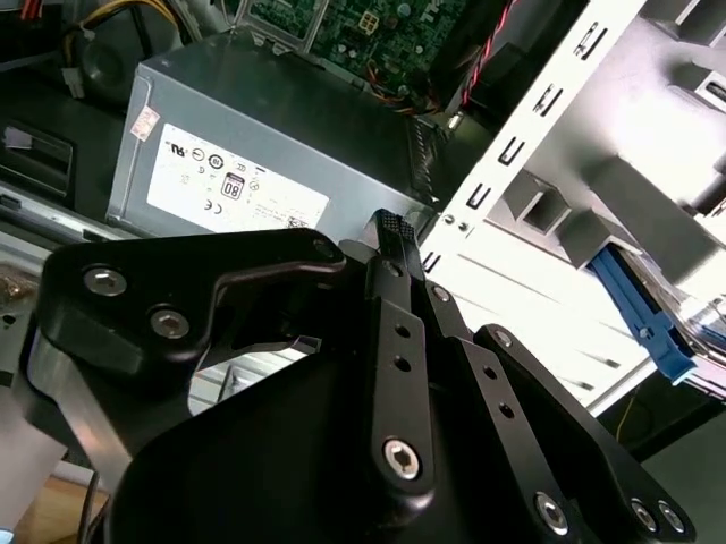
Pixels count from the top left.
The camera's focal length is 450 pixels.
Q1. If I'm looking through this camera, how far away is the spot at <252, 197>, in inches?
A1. 8.2

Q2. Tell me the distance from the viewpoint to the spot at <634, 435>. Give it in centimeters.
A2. 171.6

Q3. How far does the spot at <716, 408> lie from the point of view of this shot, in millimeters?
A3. 1579

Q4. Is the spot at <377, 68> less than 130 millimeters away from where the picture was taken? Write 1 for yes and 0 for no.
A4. 0

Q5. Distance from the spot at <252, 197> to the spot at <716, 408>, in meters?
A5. 1.970

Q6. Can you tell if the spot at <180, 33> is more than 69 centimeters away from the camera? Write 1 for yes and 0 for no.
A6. 0

